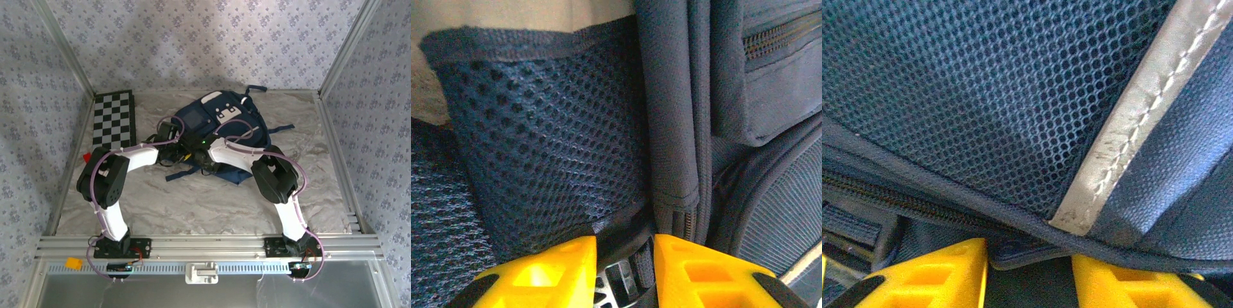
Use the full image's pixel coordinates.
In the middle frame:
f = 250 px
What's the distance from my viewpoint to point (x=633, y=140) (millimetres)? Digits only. 89
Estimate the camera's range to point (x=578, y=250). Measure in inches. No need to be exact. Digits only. 3
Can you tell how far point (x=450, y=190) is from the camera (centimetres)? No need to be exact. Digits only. 8
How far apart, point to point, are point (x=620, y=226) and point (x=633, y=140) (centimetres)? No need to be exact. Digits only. 3
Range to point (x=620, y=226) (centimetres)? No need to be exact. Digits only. 10
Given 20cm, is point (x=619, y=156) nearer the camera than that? Yes
